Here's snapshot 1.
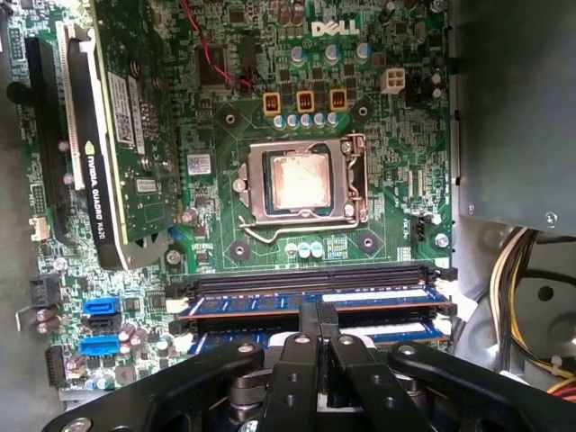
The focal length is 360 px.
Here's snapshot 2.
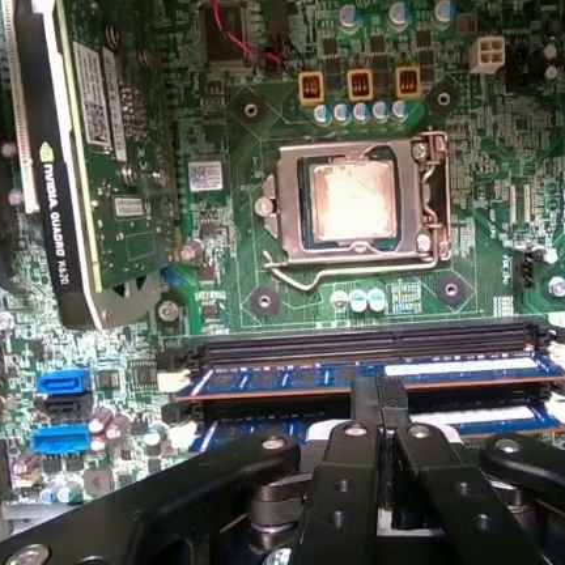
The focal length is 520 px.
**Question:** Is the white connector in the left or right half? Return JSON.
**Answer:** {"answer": "right"}

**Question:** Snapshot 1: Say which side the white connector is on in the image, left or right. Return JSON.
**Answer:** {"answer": "right"}

